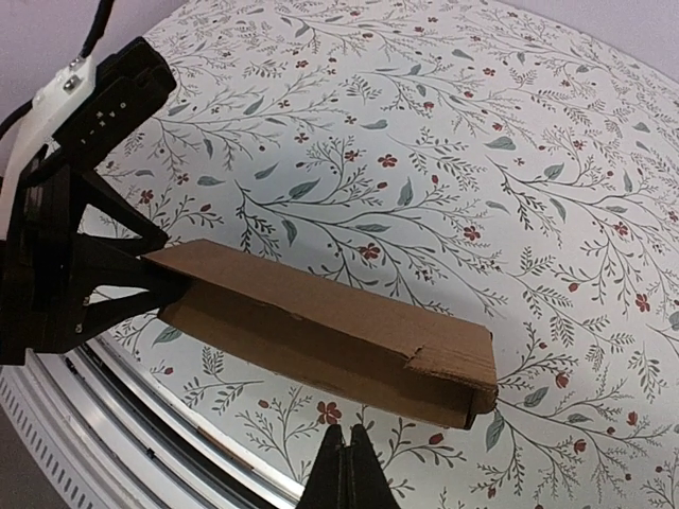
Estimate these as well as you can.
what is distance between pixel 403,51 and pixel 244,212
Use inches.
11.5 in

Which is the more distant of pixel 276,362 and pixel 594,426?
pixel 594,426

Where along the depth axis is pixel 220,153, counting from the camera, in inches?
14.3 in

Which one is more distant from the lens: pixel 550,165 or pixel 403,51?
pixel 403,51

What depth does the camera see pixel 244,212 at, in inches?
12.8 in

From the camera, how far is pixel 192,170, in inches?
14.0 in

